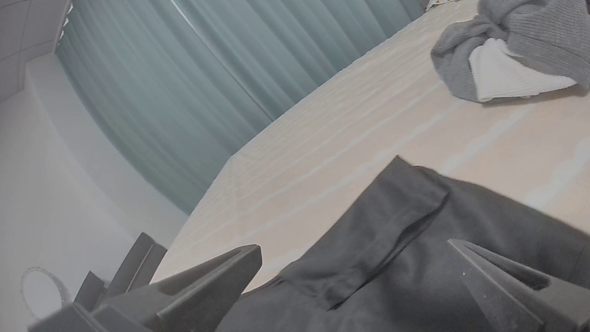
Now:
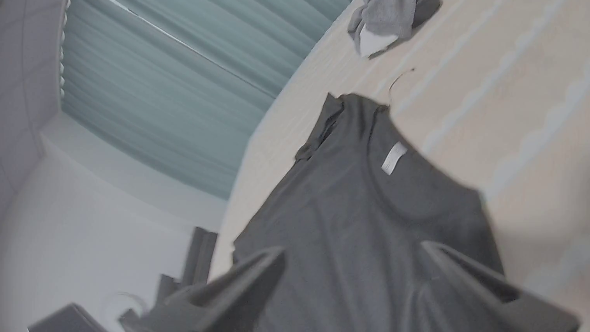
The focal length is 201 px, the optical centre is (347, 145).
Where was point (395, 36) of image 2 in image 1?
[570, 80]
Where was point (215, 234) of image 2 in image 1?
[163, 249]
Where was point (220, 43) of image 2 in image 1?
[232, 40]
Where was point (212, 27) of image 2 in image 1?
[229, 20]
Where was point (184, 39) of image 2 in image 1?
[195, 24]
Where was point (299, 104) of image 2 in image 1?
[309, 141]
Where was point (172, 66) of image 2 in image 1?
[173, 49]
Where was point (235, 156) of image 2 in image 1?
[210, 171]
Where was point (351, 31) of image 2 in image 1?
[438, 52]
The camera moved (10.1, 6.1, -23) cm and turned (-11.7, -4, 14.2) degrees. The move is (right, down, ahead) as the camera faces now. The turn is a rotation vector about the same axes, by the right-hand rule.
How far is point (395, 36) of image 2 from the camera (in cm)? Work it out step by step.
Same point in image 1: (570, 80)
Lens distortion: too large to triangulate
Estimated depth ≈ 31.1 cm
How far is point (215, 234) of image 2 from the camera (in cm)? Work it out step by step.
Same point in image 1: (163, 249)
Lens distortion: too large to triangulate
Estimated depth ≈ 197.5 cm
